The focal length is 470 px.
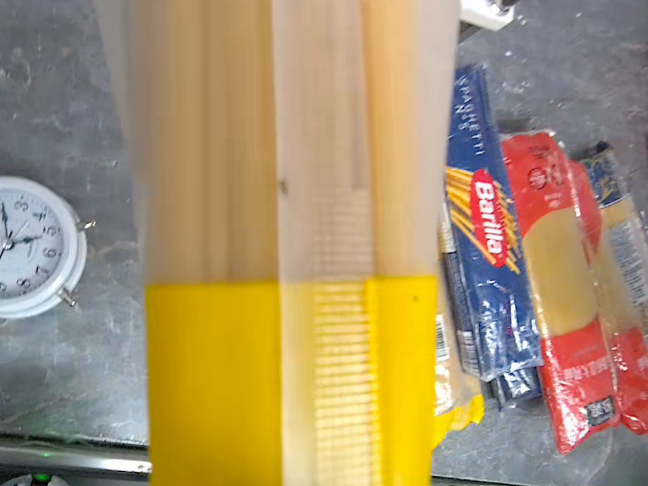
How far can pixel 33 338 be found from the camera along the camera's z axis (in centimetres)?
32.3

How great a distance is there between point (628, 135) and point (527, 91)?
0.18m

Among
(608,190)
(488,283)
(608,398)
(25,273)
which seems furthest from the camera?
(608,190)

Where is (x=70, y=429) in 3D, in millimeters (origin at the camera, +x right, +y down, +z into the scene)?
(-182, 124, 329)

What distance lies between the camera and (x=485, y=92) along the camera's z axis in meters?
0.46

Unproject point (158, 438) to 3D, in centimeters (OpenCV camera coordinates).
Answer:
(-1.9, 2.0, 5.3)

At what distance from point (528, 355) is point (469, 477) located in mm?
133

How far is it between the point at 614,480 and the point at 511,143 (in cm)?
38.7

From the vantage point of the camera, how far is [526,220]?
0.48 m

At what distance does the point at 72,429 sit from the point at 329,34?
357mm

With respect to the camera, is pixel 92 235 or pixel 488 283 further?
pixel 488 283

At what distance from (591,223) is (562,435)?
204 millimetres

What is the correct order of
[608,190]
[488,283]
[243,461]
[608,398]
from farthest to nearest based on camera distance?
[608,190], [608,398], [488,283], [243,461]

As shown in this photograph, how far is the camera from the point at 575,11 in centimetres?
63.4

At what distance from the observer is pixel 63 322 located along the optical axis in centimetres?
33.2

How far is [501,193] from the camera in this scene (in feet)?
1.47

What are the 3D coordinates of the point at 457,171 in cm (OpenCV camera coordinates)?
(11.8, -6.2, 43.4)

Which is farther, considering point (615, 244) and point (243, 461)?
point (615, 244)

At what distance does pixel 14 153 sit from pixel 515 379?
1.577 ft

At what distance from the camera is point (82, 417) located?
33.3 cm

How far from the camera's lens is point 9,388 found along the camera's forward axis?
0.31m

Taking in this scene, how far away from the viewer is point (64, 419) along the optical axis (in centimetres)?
32.8
